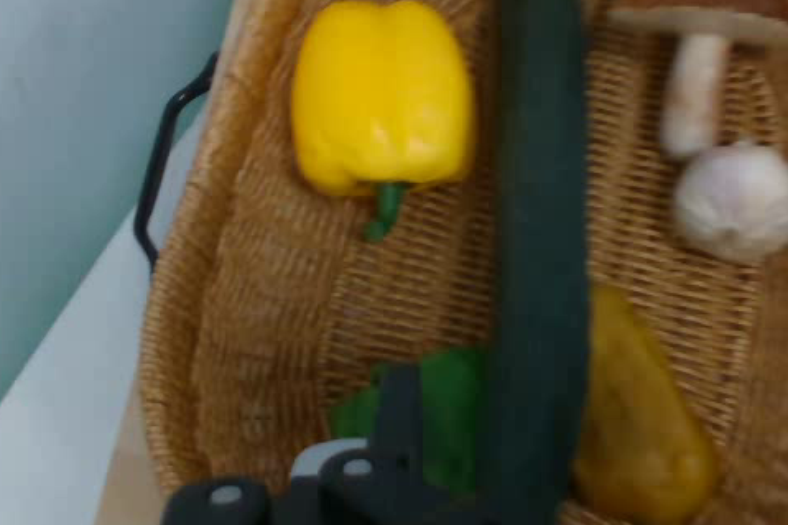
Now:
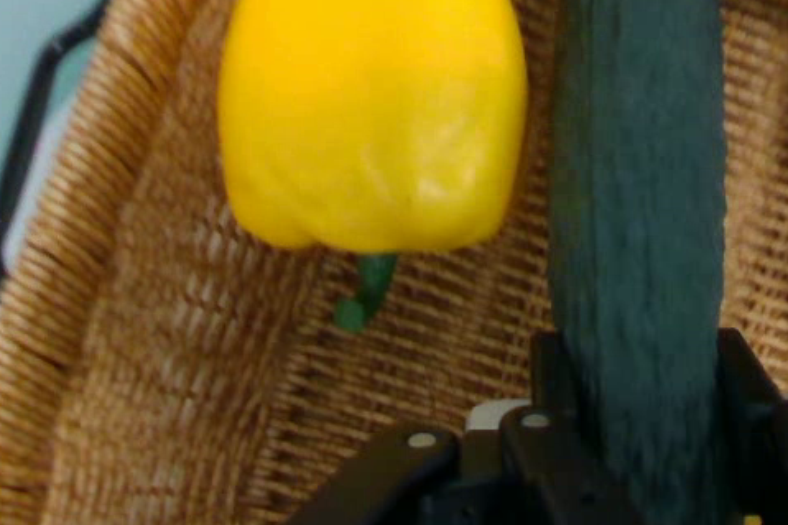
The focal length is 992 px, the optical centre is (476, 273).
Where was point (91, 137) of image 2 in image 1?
[222, 125]
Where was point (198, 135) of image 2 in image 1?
[277, 136]
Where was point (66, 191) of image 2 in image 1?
[209, 154]
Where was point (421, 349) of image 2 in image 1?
[422, 266]
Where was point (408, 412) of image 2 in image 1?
[415, 304]
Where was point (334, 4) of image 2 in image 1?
[355, 45]
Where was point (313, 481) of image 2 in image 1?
[357, 352]
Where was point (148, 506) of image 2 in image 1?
[253, 366]
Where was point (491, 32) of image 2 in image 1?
[445, 55]
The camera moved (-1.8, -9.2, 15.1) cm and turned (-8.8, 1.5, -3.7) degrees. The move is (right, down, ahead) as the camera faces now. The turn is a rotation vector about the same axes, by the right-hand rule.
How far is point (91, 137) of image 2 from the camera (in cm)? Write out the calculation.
In image 1: (222, 125)
Lens distortion: small
With the camera's turn undone = (222, 125) rotated by (8.8, -1.5, 3.7) degrees = (200, -55)
Shift in y = -55 − 137 = -192 px
Pixels from centre = -55 − 273 = -328 px
Depth = (focal length × move down − pixels from centre × move ahead) ÷ shift = (992 × (-9.2) − (-328) × 15.1) ÷ (-192) = (-9126.4 − (-4952.8)) ÷ (-192) = -4173.6 ÷ (-192) = 21.7 cm
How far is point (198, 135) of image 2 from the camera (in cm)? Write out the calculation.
In image 1: (277, 136)
Lens distortion: small
With the camera's turn undone = (277, 136) rotated by (8.8, -1.5, 3.7) degrees = (257, -39)
Shift in y = -39 − 135 = -174 px
Pixels from centre = -39 − 273 = -312 px
Depth = (focal length × move down − pixels from centre × move ahead) ÷ shift = (992 × (-9.2) − (-312) × 15.1) ÷ (-174) = (-9126.4 − (-4711.2)) ÷ (-174) = -4415.2 ÷ (-174) = 25.4 cm
